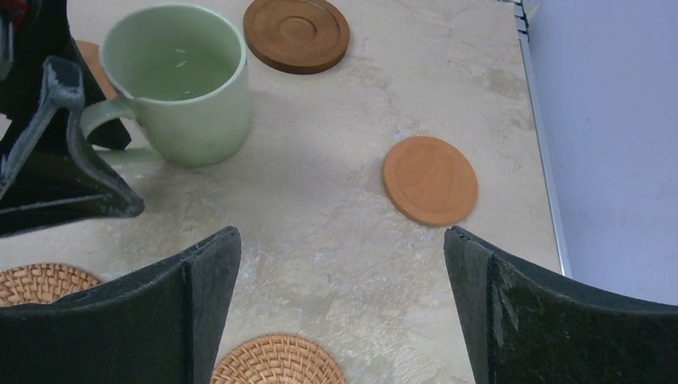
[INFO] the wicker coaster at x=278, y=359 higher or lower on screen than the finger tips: Lower
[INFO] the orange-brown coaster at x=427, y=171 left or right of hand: Right
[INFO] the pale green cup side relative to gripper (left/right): Left
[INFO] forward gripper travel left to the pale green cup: 6.4 inches
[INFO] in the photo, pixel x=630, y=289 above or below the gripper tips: Below
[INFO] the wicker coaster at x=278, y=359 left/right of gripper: Left
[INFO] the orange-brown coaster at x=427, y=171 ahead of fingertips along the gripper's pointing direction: 5.3 inches
